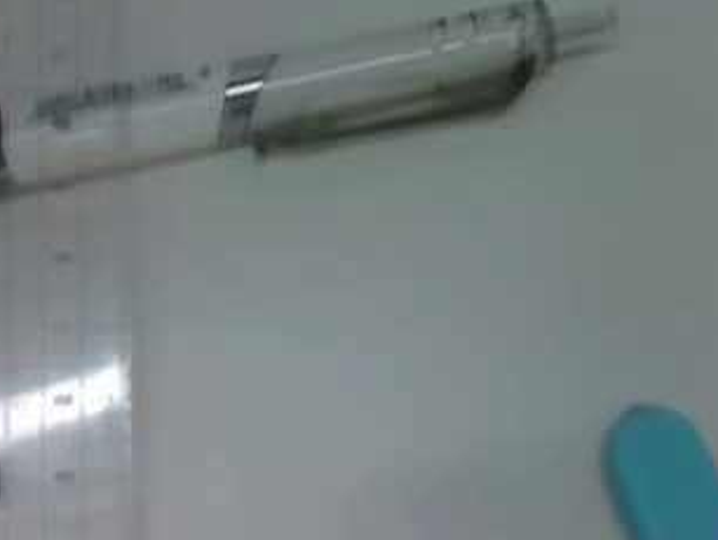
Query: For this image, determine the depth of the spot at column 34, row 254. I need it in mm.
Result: about 208 mm
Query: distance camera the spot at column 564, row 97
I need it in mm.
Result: about 221 mm
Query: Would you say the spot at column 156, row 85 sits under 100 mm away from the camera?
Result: no
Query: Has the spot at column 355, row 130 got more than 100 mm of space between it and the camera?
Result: yes
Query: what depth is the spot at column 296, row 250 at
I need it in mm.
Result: about 212 mm
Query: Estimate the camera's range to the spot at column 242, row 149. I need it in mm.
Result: about 216 mm
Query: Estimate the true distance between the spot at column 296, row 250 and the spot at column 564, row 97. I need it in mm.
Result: about 49 mm
